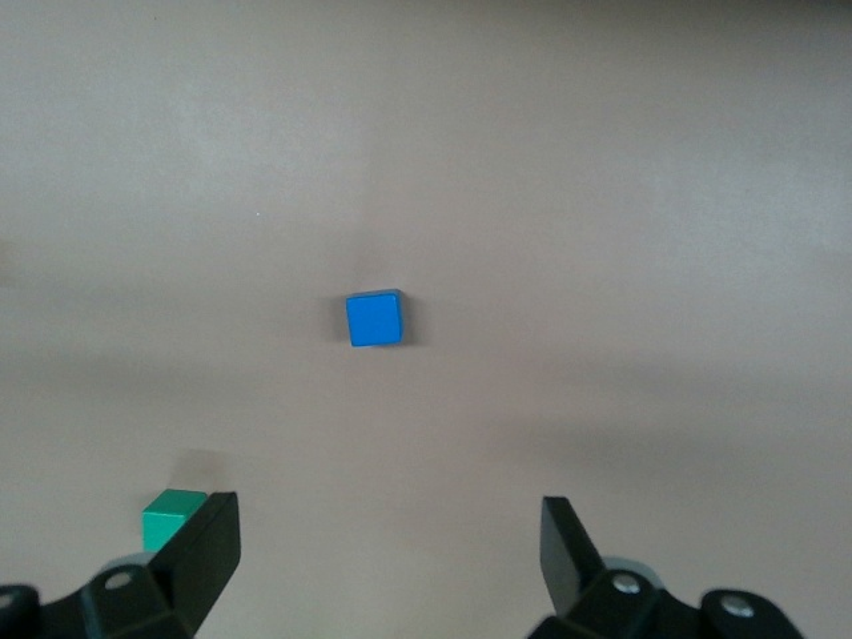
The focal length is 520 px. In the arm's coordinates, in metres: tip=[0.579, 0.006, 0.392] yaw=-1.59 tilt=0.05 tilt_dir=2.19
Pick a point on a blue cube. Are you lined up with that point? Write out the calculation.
Blue cube: pixel (374, 313)
Spot straight below the gripper: (430, 323)
Offset right in the image: about -0.052 m
Offset up in the image: about 0.018 m
Image right, in the arm's axes = (cos(yaw), sin(yaw)) = (cos(-1.59), sin(-1.59)) = (-0.019, -1.000)
Image up, in the arm's axes = (-sin(yaw), cos(yaw)) = (1.000, -0.019)
Move = offset right * image right + offset up * image up = -0.052 * (-0.019, -1.000) + 0.018 * (1.000, -0.019) = (0.019, 0.052) m
Goal = tip + move = (0.579, 0.006) + (0.019, 0.052) = (0.598, 0.058) m
Distance to move = sqrt(0.019^2 + 0.052^2) = 0.055 m
Lined up (within 0.02 m)? 0.055 >= 0.02, so no
